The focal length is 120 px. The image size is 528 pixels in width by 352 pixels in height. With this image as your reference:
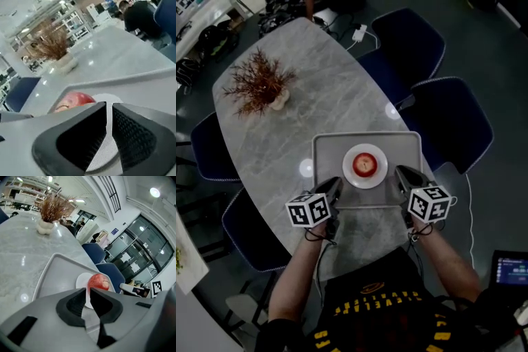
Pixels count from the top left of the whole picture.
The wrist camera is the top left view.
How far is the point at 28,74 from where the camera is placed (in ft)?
9.913

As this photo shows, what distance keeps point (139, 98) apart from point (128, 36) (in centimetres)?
36.4

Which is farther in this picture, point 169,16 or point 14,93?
point 14,93

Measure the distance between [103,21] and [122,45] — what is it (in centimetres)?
521.2

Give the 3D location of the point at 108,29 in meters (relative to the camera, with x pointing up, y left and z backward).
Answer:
(0.412, -0.143, -0.749)

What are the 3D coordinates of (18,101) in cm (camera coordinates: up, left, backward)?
(-11.1, 45.7, -76.2)

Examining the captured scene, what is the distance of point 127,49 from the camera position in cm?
38.9

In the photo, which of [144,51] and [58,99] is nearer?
[144,51]

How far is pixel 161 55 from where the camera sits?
0.845ft

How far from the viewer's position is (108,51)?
1.613 feet

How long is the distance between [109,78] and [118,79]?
0.275 feet

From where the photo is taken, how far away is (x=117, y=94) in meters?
0.260

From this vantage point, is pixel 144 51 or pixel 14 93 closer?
pixel 144 51

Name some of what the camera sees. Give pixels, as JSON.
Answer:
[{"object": "apple", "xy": [74, 101]}]

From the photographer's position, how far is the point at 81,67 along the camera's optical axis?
55.1 centimetres

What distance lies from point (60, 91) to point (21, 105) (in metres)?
0.418

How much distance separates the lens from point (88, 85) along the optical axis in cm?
34.4

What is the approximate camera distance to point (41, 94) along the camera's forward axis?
2.066 ft
